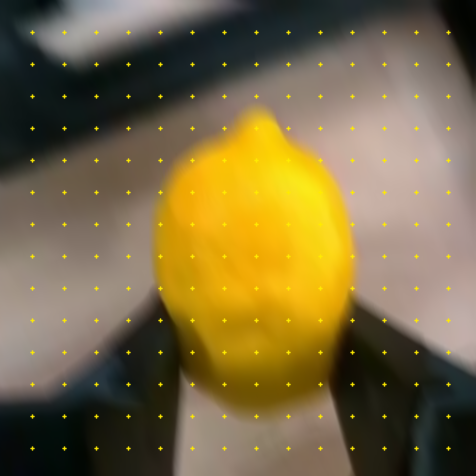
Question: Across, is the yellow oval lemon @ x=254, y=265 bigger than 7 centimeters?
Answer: no

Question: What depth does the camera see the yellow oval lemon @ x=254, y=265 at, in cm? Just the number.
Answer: 8.2

